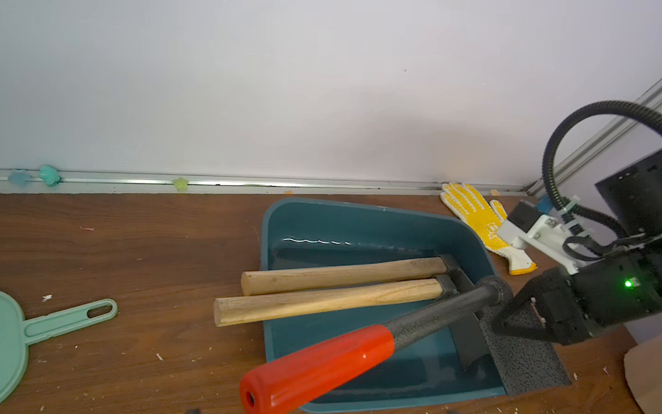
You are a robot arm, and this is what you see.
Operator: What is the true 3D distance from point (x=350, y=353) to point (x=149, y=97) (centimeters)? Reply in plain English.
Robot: Between point (x=350, y=353) and point (x=149, y=97), the distance is 35.0 centimeters.
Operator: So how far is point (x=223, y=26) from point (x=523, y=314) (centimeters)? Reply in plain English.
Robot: The distance of point (x=223, y=26) from point (x=523, y=314) is about 43.5 centimeters.
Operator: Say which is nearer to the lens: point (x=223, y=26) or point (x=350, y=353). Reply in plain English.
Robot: Of point (x=350, y=353) and point (x=223, y=26), the one nearer the lens is point (x=350, y=353).
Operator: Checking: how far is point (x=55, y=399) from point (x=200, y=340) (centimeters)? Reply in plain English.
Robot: Point (x=55, y=399) and point (x=200, y=340) sit about 13.4 centimeters from each other.
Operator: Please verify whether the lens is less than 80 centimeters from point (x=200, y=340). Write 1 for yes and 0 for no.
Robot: 1
